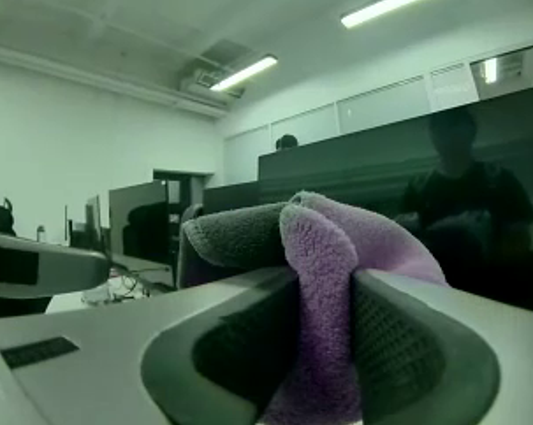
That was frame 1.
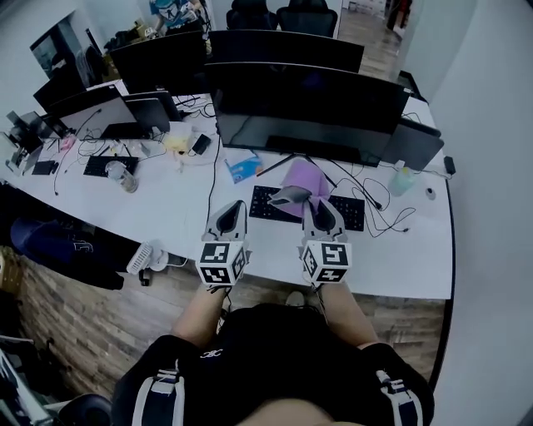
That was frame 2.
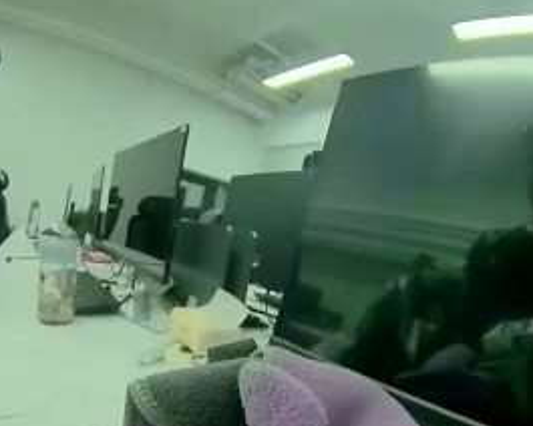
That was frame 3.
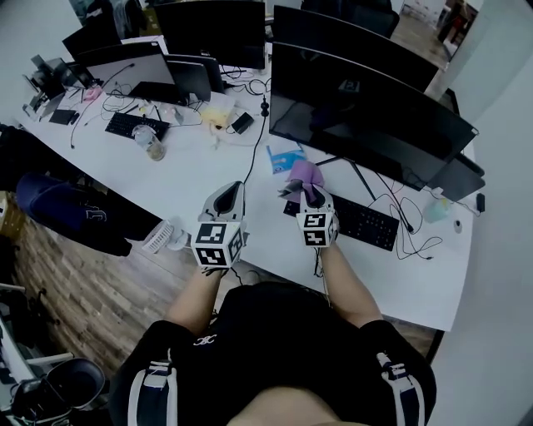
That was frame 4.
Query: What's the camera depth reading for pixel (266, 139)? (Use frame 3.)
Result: Maybe 513 centimeters.
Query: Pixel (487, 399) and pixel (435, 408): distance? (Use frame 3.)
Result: About 4 centimeters, straight-line.
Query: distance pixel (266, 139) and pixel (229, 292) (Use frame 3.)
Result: The distance is about 460 centimeters.
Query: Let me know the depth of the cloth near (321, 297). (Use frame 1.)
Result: Looks like 10 centimeters.
